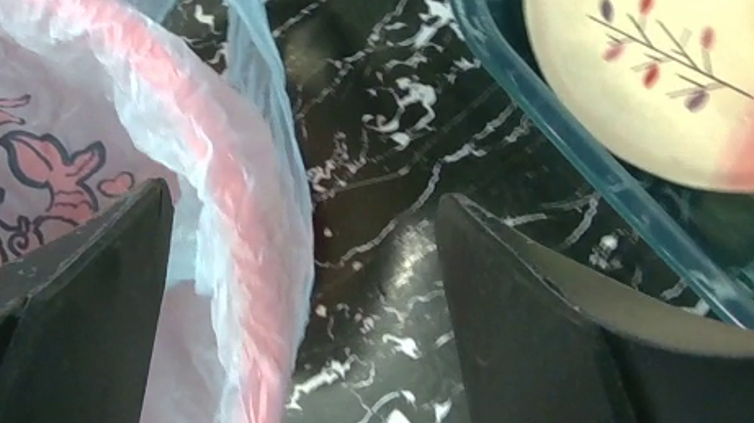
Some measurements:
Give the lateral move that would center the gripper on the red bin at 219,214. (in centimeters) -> 2.2 cm to the left.
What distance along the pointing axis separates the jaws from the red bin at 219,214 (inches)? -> About 0.6 in.
